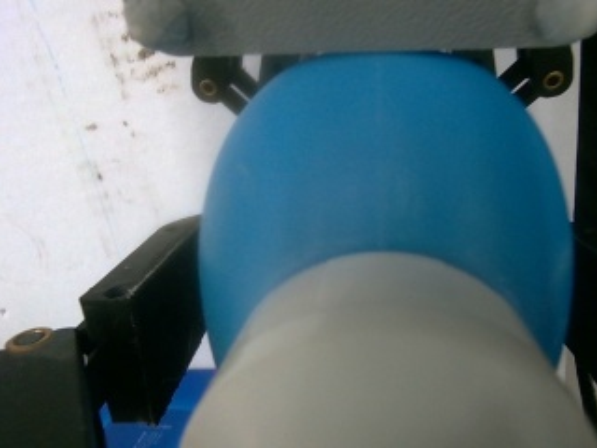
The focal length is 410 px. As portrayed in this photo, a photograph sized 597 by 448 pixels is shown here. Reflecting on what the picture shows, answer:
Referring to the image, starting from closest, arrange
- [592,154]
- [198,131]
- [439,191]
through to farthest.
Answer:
[439,191] → [198,131] → [592,154]

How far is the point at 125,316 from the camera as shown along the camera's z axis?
0.232 feet

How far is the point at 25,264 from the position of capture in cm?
31.2

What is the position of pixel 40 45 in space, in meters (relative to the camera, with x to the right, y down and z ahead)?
(-0.154, -0.107, 0.257)

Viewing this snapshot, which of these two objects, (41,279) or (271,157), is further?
(41,279)

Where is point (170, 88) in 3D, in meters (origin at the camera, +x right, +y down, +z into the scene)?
(-0.076, -0.081, 0.249)

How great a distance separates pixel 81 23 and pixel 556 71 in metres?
0.255

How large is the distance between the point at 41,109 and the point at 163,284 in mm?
247

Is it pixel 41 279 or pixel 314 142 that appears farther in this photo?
pixel 41 279

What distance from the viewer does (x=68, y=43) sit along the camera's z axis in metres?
0.253

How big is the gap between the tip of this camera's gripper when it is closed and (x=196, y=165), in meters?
0.176

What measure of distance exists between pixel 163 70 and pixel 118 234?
11.5 centimetres

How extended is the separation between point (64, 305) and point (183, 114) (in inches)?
7.00

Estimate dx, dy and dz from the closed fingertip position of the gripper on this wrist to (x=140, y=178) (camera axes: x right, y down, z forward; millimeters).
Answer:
(-121, -37, 159)

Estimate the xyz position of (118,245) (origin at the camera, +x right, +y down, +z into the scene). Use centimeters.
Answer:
(-12.3, 1.5, 29.1)

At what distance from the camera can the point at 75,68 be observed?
256 millimetres

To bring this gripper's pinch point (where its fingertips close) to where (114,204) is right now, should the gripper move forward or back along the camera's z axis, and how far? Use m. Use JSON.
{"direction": "forward", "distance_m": 0.169}

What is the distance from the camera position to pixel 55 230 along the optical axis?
298mm

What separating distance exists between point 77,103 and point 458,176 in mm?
263

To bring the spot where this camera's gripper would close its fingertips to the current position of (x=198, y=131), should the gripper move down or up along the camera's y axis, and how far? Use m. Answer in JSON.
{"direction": "up", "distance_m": 0.064}

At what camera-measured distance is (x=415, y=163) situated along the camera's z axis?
7.0cm

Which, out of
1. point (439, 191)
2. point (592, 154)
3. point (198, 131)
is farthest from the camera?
point (592, 154)

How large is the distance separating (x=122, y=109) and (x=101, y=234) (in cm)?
8.8

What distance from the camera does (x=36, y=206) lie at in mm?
294

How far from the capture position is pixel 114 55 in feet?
0.816

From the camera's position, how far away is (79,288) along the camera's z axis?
1.018 feet

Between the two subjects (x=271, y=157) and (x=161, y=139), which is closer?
(x=271, y=157)
